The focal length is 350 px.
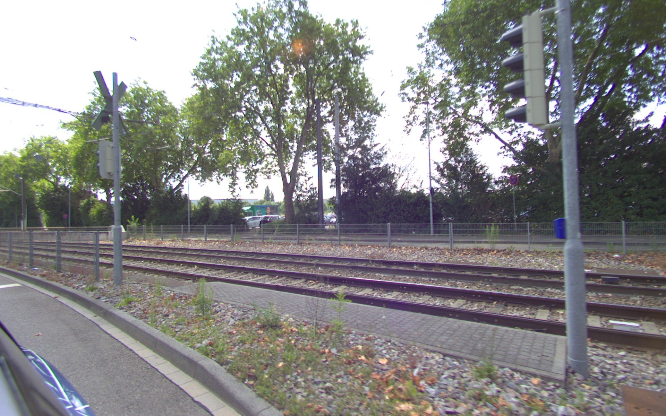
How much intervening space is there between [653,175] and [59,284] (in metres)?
23.9

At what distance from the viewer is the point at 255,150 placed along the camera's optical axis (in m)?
36.7

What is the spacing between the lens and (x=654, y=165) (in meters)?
17.2

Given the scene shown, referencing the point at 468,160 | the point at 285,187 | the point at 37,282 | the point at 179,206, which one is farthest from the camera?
the point at 179,206

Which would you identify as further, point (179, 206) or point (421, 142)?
point (179, 206)

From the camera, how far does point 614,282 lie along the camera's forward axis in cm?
740

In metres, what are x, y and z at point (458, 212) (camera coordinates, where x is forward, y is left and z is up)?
(22.29, -8.44, -0.34)

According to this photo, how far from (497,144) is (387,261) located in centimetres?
1345

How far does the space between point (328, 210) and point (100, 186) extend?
29055mm

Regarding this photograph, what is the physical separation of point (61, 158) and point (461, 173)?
5550cm

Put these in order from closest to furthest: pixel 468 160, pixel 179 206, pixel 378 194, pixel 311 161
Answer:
pixel 468 160, pixel 378 194, pixel 311 161, pixel 179 206

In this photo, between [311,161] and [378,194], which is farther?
[311,161]

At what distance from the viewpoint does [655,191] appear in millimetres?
17440

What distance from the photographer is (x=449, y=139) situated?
25.7 metres

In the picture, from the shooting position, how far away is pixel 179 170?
1631 inches

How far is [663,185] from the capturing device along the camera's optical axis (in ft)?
55.4

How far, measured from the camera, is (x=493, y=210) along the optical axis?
2289 cm

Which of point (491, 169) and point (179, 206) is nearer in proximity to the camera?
point (491, 169)

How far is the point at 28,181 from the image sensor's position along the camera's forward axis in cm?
5668

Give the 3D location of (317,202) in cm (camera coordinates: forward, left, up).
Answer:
(2972, 85, 36)

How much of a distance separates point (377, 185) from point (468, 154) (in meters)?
6.68

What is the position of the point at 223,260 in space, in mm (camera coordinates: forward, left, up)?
(15600, 4718, -2331)

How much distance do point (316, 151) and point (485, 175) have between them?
1762cm
